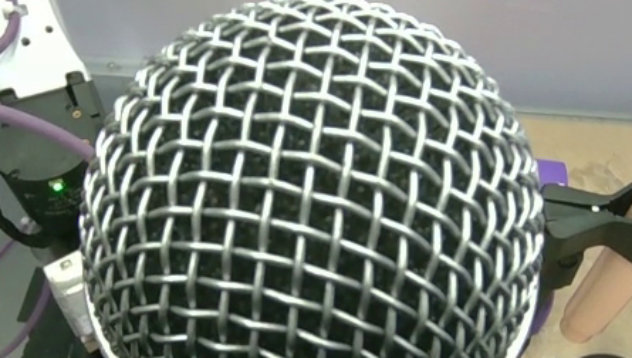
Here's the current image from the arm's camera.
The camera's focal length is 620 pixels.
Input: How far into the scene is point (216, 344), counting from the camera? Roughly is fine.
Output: 7 cm
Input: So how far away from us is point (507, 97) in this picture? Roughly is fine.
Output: 88 cm
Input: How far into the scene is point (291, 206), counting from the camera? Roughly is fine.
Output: 7 cm
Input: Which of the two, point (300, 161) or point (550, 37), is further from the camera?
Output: point (550, 37)
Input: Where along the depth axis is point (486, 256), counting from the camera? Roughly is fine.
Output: 7 cm
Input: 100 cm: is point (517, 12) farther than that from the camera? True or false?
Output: false
